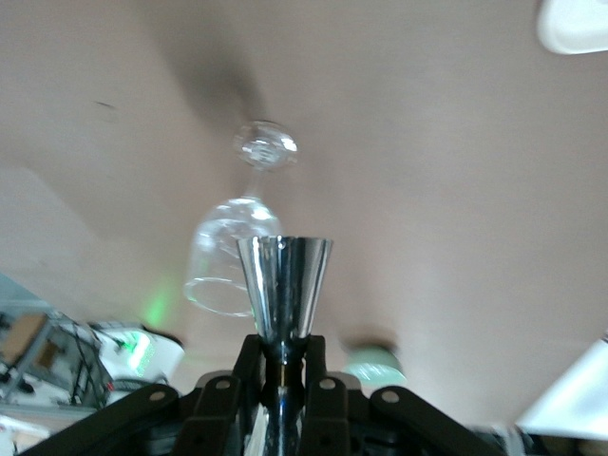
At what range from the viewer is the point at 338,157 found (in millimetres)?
419

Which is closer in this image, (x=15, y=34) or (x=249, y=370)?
(x=249, y=370)

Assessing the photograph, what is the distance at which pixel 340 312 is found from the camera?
718 mm

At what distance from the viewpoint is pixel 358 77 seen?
1.123ft

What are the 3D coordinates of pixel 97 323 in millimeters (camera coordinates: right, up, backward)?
(-530, -231, -924)

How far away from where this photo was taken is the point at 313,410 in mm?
101

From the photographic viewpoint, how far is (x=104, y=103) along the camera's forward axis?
1.303ft

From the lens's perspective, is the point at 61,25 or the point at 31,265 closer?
the point at 61,25

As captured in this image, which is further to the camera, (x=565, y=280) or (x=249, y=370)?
(x=565, y=280)

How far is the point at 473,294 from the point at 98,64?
23.96 inches

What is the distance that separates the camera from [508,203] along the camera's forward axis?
44.4cm

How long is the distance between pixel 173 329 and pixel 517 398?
0.940 meters

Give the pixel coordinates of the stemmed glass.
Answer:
(233,256)

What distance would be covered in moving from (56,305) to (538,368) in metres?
1.123

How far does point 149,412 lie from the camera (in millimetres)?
102

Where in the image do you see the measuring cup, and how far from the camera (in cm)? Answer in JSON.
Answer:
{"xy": [284, 284], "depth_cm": 13.9}

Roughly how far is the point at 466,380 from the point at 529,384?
0.148 metres

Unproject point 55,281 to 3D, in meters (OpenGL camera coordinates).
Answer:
(-0.523, -0.103, -0.759)

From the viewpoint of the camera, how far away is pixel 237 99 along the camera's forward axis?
37.5 cm
